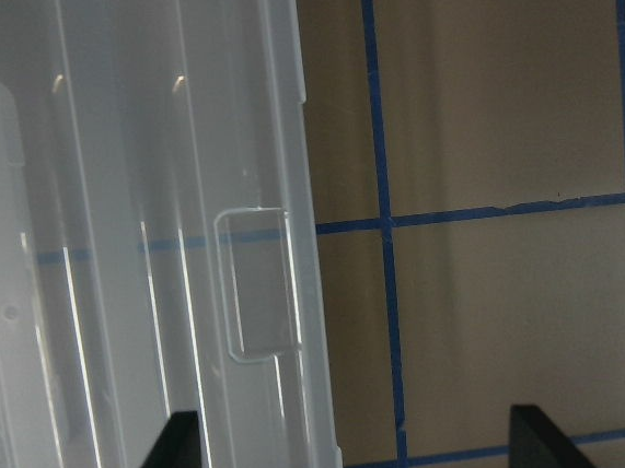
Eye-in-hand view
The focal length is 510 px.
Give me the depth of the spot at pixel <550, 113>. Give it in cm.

46.6 cm.

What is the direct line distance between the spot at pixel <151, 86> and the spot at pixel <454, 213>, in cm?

29.4 cm.

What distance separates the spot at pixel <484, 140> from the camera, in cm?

46.5 cm.

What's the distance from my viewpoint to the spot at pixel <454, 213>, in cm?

47.1 cm.

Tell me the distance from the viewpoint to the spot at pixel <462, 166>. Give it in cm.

46.7 cm.

